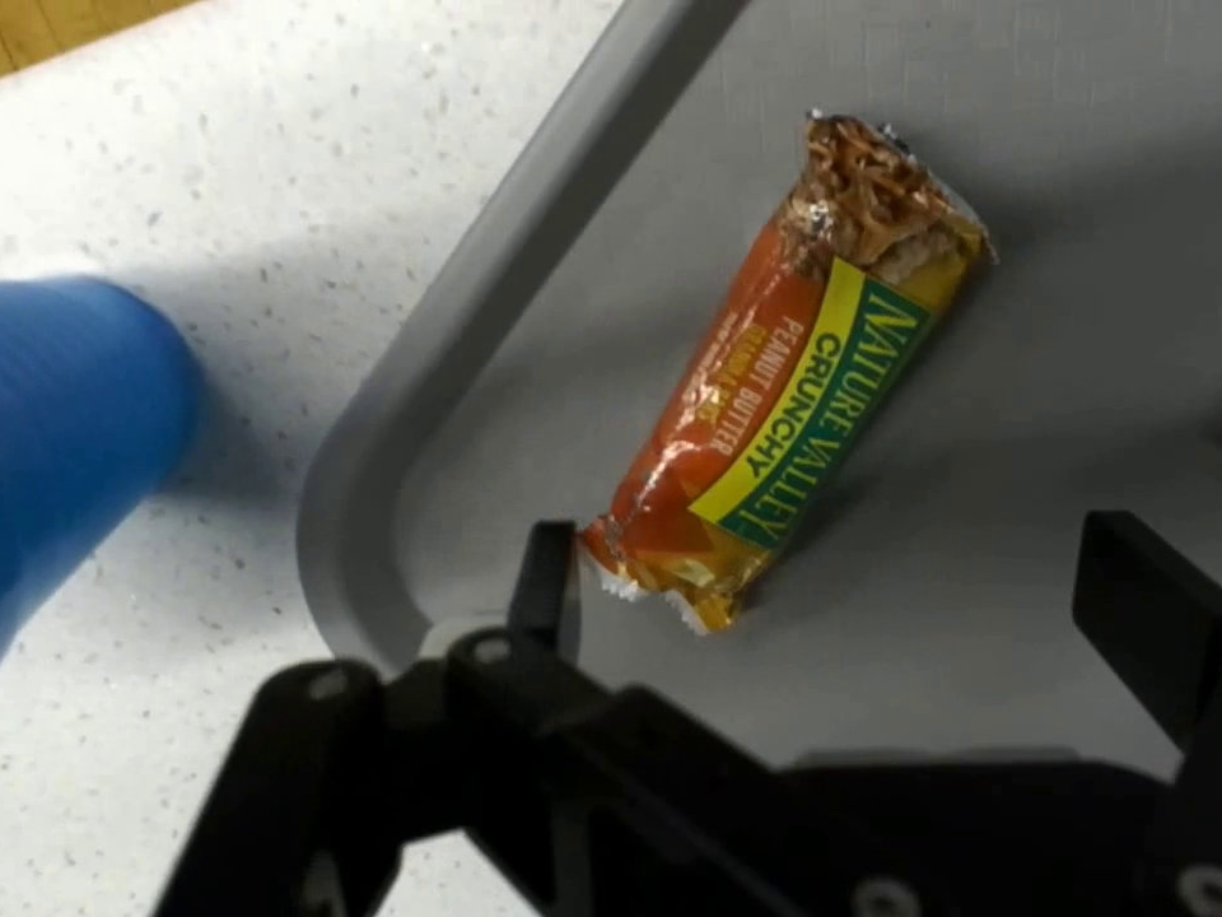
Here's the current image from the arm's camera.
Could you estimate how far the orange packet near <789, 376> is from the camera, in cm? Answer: 20.7 cm
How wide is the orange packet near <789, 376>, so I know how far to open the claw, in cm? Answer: 4.1 cm
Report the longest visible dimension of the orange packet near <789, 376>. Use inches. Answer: 4.8 in
